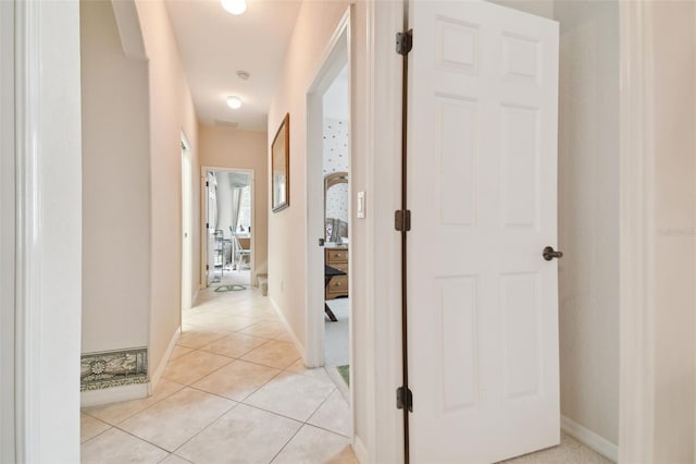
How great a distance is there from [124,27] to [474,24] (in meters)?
1.76

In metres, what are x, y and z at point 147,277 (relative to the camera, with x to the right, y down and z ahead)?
(-1.19, 0.27, 1.91)

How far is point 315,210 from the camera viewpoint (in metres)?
2.21

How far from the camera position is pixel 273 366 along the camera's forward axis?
7.50ft

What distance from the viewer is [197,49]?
9.91ft

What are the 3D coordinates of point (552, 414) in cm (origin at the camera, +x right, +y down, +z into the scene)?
(91, 81, 142)

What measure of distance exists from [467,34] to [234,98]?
11.5ft

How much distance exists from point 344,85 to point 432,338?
3.20 m

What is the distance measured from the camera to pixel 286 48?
9.82 ft

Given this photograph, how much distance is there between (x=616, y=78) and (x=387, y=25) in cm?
100

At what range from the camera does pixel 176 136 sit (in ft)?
9.31

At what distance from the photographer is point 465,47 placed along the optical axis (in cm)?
128

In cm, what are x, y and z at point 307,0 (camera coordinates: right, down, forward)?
(-29, -165, 229)

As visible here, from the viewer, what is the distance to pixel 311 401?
1.83m

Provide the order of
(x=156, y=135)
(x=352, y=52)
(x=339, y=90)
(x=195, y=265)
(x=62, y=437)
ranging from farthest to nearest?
(x=195, y=265), (x=339, y=90), (x=156, y=135), (x=352, y=52), (x=62, y=437)

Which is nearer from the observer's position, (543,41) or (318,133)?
(543,41)

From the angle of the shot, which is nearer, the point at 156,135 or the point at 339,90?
the point at 156,135

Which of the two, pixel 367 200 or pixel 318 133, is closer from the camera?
pixel 367 200

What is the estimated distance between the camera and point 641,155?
826 mm

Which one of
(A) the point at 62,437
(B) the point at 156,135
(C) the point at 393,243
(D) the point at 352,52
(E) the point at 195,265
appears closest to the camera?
(A) the point at 62,437

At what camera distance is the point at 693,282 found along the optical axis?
0.86 m

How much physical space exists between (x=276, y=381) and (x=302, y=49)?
2363 millimetres

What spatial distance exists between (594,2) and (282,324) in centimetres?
318
